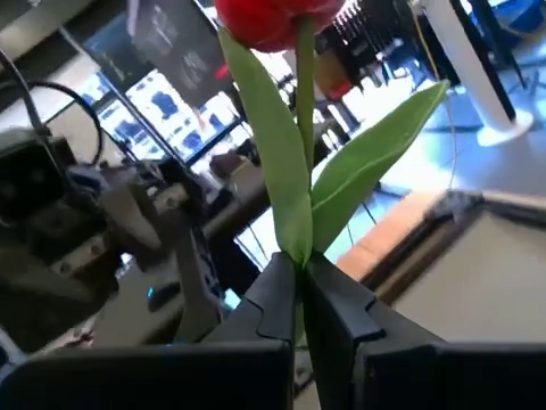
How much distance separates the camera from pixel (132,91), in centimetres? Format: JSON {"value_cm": 298.7}
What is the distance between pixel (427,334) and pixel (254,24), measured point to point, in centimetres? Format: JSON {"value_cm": 8.3}
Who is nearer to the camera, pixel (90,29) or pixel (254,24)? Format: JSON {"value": "pixel (254,24)"}
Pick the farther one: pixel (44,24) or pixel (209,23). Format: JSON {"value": "pixel (44,24)"}
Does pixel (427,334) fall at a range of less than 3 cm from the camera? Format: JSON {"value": false}
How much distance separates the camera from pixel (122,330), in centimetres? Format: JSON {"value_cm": 83.0}
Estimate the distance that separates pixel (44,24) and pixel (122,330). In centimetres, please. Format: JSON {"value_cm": 288.6}
